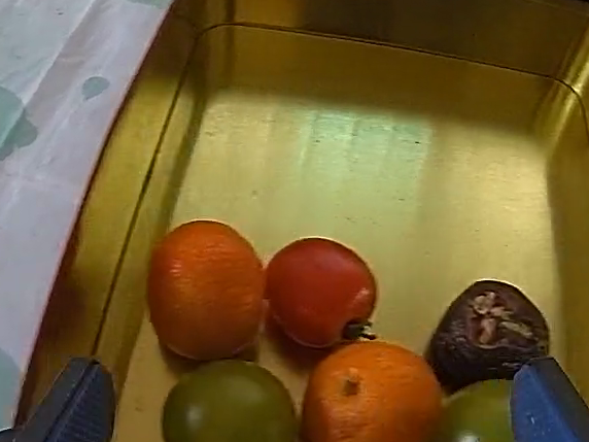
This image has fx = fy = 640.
Leave the leftmost of the two items and take the other. Which one gets taken, the dark wrinkled fruit at (487, 320) or the red tomato at (322, 293)? the dark wrinkled fruit
Which side of the dark wrinkled fruit at (487, 320), left or right in the camera view, faces away from the red tomato at (322, 293)? right
